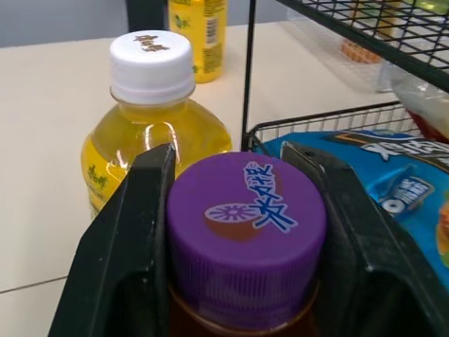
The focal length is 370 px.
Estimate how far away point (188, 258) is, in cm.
6.1
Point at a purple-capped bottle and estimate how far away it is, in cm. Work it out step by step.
Location: (248, 220)
Endpoints: (169, 243), (321, 243)
Apparent size = 321 - 169 = 152 px
Actual size ≈ 2.6 cm
Depth = focal length · actual size / apparent size = 370 · 2.6 / 152 = 6.3 cm
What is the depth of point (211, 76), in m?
0.43
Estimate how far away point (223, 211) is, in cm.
6.7
